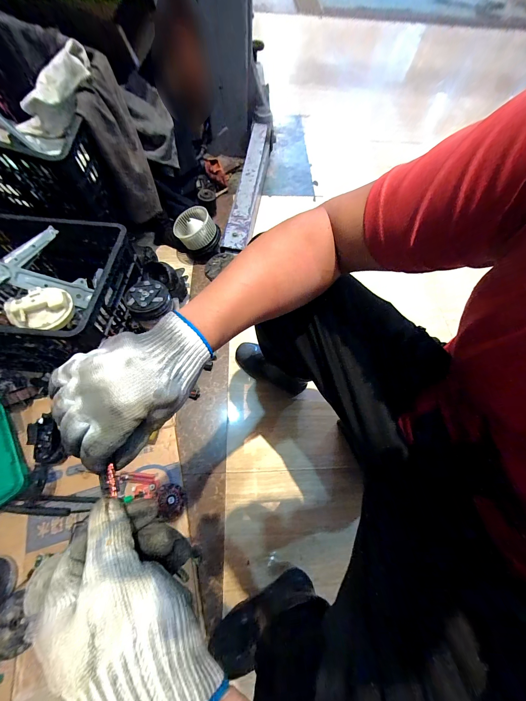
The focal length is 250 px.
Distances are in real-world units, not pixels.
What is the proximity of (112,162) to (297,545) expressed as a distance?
112.0 cm

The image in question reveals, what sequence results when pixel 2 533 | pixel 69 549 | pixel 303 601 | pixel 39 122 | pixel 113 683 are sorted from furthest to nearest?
pixel 39 122, pixel 2 533, pixel 303 601, pixel 69 549, pixel 113 683

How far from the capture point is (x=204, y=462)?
66.7 cm

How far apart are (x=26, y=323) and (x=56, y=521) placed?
478 mm

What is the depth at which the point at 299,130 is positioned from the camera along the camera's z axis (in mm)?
1669

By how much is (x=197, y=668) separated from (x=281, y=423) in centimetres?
59.9

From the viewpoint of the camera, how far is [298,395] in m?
0.755

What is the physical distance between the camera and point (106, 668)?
11.6 cm

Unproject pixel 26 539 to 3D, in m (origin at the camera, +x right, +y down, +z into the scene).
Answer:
(-0.555, 0.444, 0.576)

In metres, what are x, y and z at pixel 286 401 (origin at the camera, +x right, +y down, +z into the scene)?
(0.073, 0.155, 0.749)

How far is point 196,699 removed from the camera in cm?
12.5

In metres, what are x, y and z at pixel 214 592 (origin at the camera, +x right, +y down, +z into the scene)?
(-0.109, 0.547, 0.555)

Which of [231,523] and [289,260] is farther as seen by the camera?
[231,523]

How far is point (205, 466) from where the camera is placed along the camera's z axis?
663mm

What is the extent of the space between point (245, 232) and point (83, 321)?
2.106 feet

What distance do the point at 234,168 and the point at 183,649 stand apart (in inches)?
61.56

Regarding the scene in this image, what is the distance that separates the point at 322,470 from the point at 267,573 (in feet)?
0.873

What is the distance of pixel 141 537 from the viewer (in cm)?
18.4

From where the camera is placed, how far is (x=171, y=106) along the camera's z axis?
4.427ft

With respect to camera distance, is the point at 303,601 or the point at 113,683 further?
the point at 303,601

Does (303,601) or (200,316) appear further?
(303,601)

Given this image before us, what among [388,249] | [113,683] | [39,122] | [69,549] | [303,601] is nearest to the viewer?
[113,683]

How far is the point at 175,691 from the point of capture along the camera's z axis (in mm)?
121
